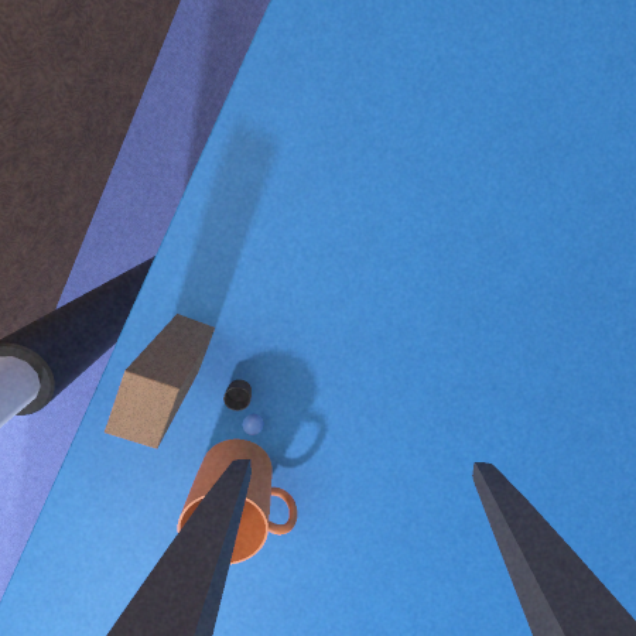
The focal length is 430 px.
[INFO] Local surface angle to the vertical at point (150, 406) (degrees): 90
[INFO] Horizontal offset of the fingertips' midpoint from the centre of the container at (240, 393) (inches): 7.4
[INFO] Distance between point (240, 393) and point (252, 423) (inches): 1.5
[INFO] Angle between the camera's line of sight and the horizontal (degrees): 71
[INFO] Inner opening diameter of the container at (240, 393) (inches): 1.1
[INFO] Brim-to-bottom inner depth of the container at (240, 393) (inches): 0.7
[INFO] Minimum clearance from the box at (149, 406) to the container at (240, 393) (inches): 1.5
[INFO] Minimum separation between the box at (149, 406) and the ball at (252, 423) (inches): 3.1
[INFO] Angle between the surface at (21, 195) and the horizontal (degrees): 90
